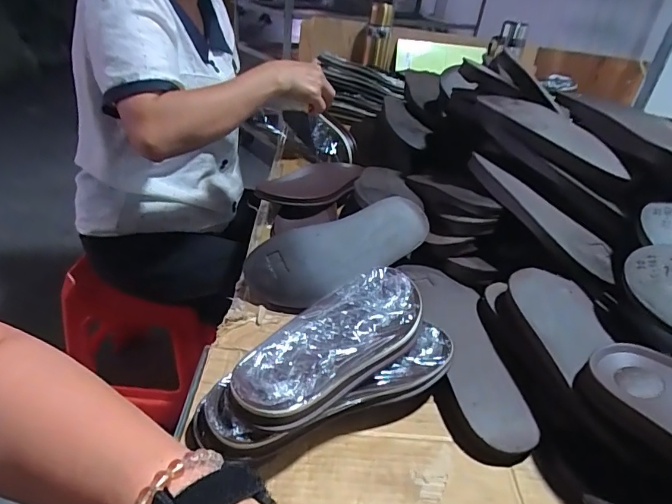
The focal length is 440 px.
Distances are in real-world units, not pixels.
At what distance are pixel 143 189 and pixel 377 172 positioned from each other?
44.4 centimetres

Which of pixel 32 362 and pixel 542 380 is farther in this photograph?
pixel 542 380

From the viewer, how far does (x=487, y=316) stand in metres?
0.43

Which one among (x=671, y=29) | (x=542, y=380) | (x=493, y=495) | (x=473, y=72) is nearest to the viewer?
(x=493, y=495)

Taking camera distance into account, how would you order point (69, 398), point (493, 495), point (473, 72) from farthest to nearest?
point (473, 72)
point (493, 495)
point (69, 398)

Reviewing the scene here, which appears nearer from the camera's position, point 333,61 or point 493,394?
point 493,394

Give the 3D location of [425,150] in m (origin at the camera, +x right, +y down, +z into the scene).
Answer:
(0.144, -0.163, 0.713)

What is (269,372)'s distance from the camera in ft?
1.04

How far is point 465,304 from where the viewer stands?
44.9 centimetres

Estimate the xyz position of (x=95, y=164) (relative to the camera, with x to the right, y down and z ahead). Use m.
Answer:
(-0.434, -0.157, 0.802)

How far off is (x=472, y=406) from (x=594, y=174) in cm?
26.1

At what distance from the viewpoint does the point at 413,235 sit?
0.50 m

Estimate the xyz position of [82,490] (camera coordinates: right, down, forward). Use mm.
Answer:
(-125, 117, 219)

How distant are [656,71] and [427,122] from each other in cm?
222.3

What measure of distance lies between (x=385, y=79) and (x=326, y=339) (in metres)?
0.81

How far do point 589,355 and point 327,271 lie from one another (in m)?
0.24

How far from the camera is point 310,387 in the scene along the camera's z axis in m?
0.31

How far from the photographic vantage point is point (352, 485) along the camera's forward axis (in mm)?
321

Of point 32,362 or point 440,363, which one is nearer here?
point 32,362

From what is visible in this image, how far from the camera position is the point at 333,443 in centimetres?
34.7

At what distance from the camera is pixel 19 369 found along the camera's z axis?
273mm

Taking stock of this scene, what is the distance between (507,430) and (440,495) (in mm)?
75

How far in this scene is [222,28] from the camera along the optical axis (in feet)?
3.14
